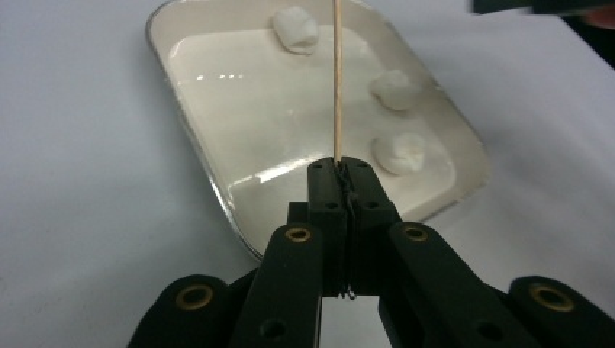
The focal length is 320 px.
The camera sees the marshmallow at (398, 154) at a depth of sixteen centimetres.
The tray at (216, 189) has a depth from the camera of twelve centimetres.
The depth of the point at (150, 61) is sixteen centimetres.
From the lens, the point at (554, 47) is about thirty-three centimetres away.
